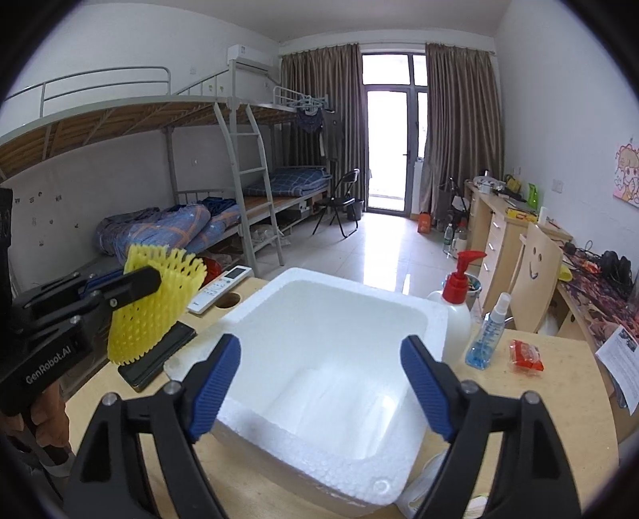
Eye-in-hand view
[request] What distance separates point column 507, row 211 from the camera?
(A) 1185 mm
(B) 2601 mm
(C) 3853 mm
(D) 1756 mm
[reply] A
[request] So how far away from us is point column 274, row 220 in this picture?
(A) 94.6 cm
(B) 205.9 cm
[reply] B
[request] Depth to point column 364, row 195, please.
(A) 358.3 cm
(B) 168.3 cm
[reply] A
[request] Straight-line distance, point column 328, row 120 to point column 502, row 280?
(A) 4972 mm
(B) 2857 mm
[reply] B
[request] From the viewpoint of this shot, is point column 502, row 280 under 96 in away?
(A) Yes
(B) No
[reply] A
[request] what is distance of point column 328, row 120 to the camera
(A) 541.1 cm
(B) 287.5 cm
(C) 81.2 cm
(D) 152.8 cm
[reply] B
